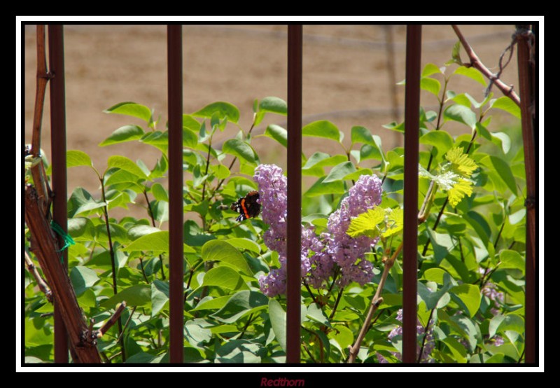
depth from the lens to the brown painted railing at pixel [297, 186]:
1.062 m.
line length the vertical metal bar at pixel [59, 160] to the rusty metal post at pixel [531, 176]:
0.521 m.
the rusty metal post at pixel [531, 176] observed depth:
1.104 m.
